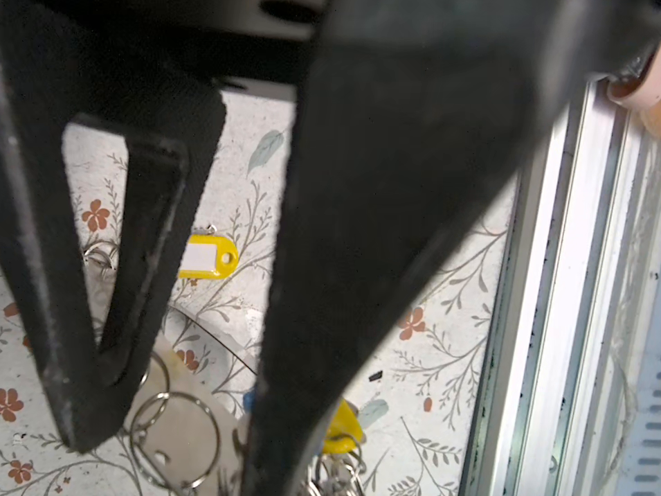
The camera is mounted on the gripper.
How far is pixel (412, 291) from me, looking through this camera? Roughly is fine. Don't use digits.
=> Two inches
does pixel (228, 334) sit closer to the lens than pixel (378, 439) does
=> Yep
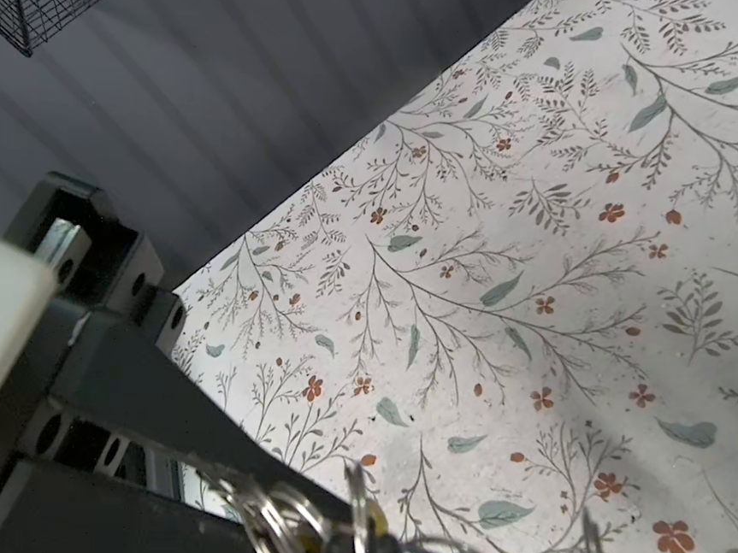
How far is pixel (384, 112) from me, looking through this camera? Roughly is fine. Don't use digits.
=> Twenty-seven inches
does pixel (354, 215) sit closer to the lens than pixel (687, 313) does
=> Nope
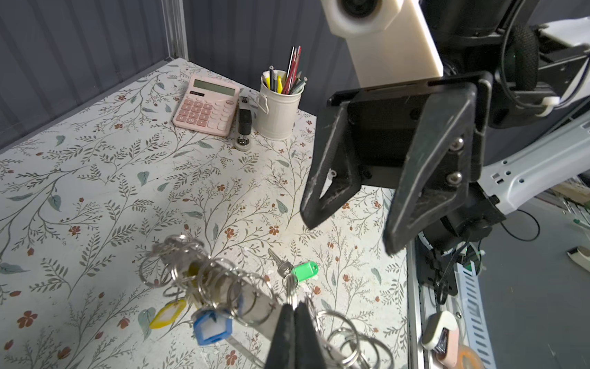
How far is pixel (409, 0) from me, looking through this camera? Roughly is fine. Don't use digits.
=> Four inches
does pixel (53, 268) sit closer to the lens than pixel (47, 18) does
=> Yep
